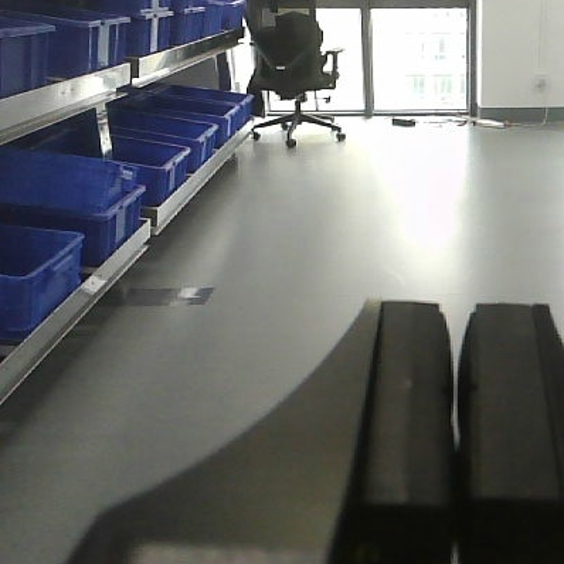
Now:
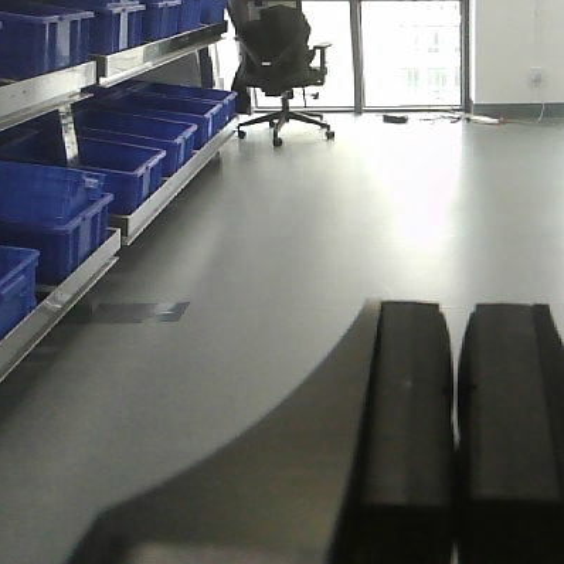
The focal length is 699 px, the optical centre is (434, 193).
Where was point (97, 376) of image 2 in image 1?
[135, 348]
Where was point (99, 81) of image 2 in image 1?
[132, 81]
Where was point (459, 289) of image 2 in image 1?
[466, 278]
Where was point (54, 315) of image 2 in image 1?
[91, 297]
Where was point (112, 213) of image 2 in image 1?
[143, 204]
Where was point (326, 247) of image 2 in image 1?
[341, 239]
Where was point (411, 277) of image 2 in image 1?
[421, 266]
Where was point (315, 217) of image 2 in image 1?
[329, 212]
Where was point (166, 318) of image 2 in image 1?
[191, 301]
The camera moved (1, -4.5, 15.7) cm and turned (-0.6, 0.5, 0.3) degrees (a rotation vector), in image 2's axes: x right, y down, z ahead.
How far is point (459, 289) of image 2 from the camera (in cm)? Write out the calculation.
Same point in image 1: (466, 278)
Lens distortion: small
With the camera's turn undone = (466, 278) rotated by (0.6, -0.5, -0.3) degrees = (460, 270)
Parallax in y = 270 - 289 = -19 px
Pixels from centre = 270 - 193 = 77 px
Depth = (focal length * move down - pixels from centre * move ahead) / parallax = (699 * (-4.5) - 77 * 15.7) / (-19) = (-3145.5 - 1208.9) / (-19) = -4354.4 / (-19) = 229.2 cm
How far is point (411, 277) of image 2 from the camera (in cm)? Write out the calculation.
Same point in image 1: (421, 266)
Lens distortion: small
With the camera's turn undone = (421, 266) rotated by (0.6, -0.5, -0.3) degrees = (415, 259)
Parallax in y = 259 - 277 = -18 px
Pixels from centre = 259 - 193 = 66 px
Depth = (focal length * move down - pixels from centre * move ahead) / parallax = (699 * (-4.5) - 66 * 15.7) / (-18) = (-3145.5 - 1036.2) / (-18) = -4181.7 / (-18) = 232.3 cm
